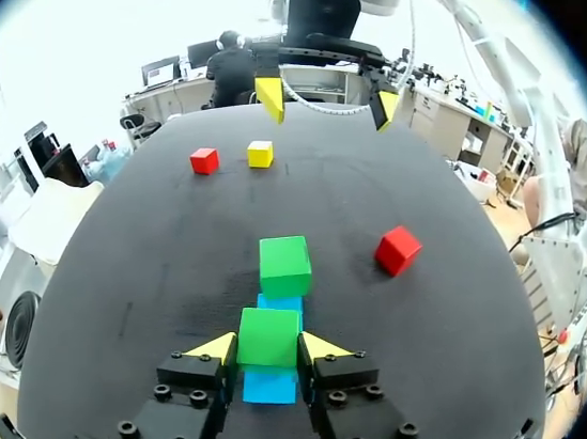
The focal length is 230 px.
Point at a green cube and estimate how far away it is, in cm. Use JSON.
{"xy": [269, 331], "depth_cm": 10.5}
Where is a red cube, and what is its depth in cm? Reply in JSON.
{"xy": [398, 250], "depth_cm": 17.3}
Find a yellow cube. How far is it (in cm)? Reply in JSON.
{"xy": [260, 152], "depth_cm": 29.7}
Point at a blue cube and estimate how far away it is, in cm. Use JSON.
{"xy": [289, 303], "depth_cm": 15.2}
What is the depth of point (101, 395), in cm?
12.9
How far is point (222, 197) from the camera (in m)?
0.28
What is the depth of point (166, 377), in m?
0.07
